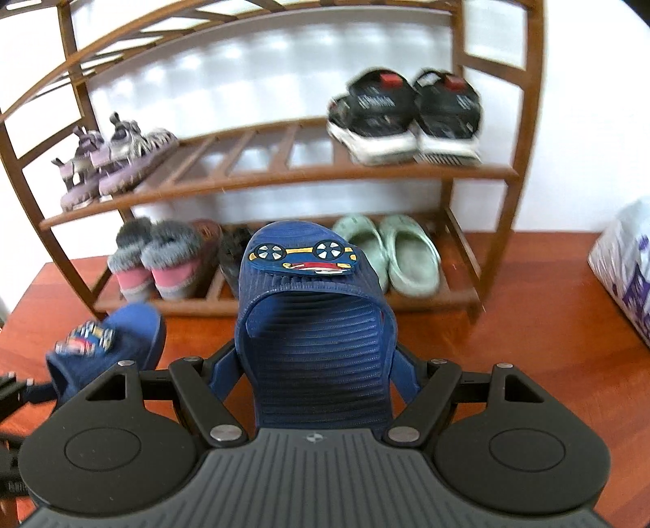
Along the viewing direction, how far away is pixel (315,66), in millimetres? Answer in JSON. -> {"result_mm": 395}
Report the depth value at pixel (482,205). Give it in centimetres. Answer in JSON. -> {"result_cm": 54.9}
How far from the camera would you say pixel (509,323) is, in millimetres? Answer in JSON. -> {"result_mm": 419}
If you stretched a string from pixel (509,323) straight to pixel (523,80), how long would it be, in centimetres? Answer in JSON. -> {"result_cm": 36.7}
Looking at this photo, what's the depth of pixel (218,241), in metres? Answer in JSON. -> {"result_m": 0.536}
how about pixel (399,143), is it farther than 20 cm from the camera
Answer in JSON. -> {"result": true}
